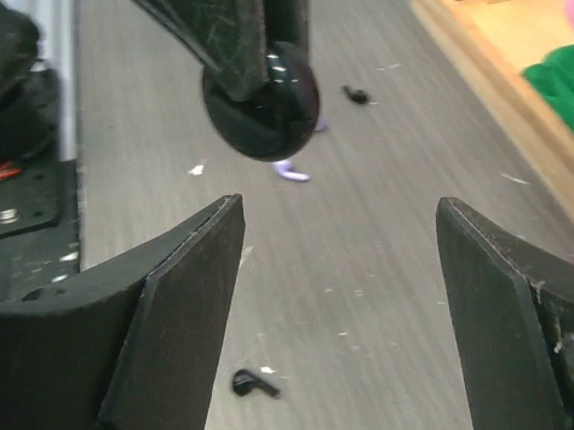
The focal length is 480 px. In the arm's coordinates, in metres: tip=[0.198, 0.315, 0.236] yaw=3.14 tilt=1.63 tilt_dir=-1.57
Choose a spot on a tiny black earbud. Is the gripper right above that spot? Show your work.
Tiny black earbud: pixel (246, 380)
Where the gripper would land: (322, 407)
Offset right in the picture ~ -0.051 m
Offset up in the picture ~ 0.014 m
Picture right, in the arm's axes = (cos(yaw), sin(yaw)) = (cos(3.14), sin(3.14)) = (-1.000, 0.002)
Picture up, in the arm's axes = (-sin(yaw), cos(yaw)) = (-0.002, -1.000)
Move = offset right * picture right + offset up * picture up = -0.051 * (-1.000, 0.002) + 0.014 * (-0.002, -1.000) = (0.051, -0.014) m
Goal = tip + move = (0.198, 0.315) + (0.051, -0.014) = (0.249, 0.301) m
Length of the move = sqrt(0.051**2 + (-0.014)**2) = 0.053 m
Lined up (within 0.02 m)? 0.053 >= 0.02, so no
